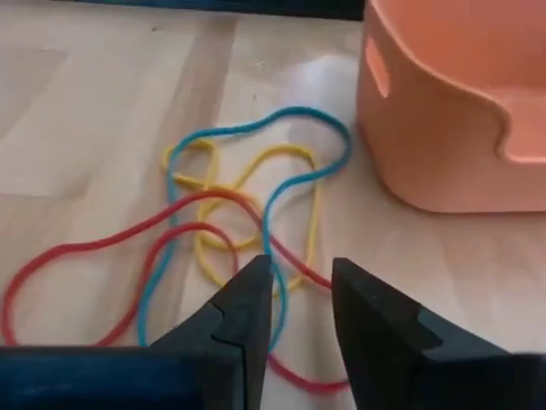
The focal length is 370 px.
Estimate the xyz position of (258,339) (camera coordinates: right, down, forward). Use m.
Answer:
(-0.003, 0.026, 0.071)

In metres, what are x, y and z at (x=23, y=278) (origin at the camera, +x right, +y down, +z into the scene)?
(-0.082, 0.024, 0.119)

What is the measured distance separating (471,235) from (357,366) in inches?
3.37

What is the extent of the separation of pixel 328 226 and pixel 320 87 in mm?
97

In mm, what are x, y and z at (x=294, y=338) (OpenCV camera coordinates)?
(6, 41, 112)

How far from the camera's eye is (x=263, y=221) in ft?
0.458

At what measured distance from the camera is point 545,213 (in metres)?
0.152

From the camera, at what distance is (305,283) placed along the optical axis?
0.125 metres

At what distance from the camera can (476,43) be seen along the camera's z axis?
7.38 inches

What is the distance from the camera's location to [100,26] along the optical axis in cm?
23.7

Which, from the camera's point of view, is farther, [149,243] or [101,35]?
[101,35]

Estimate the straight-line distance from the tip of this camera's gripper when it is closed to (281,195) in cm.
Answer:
4.8

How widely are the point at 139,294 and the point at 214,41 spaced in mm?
174

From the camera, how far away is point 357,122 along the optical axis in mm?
185

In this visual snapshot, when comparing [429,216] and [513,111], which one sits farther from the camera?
[513,111]

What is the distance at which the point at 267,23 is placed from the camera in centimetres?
25.4

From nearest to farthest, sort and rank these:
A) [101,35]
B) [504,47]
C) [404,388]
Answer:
1. [404,388]
2. [504,47]
3. [101,35]

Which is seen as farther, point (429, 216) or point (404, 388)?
point (429, 216)

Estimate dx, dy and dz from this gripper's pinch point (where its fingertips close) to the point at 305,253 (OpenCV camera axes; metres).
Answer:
(0.002, -0.002, 0.023)

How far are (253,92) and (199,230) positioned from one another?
9.4 cm

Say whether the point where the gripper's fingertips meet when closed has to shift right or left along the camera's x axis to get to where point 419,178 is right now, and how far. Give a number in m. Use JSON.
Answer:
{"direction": "right", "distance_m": 0.045}

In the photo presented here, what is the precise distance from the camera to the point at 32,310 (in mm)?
113

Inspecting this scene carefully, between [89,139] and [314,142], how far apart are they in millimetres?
102

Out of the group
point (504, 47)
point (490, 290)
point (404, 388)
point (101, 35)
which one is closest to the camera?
point (404, 388)

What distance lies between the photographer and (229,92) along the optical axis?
0.196 metres

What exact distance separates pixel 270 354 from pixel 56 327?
6.5 cm

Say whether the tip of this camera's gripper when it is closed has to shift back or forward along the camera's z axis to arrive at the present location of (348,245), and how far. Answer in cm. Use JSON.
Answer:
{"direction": "forward", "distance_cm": 2.7}
